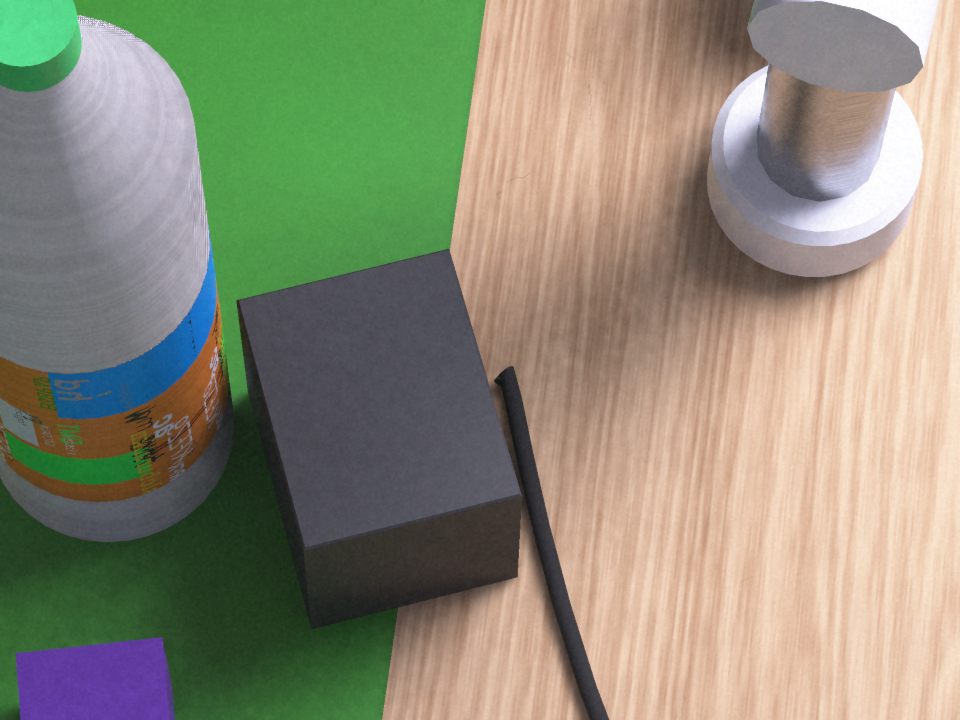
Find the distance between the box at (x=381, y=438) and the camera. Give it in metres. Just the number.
1.28
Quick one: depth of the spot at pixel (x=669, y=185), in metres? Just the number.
1.41
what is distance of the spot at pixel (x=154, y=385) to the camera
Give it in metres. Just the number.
1.24
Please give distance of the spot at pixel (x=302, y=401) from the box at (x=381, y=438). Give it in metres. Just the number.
0.03
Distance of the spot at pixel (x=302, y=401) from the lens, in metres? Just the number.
1.28
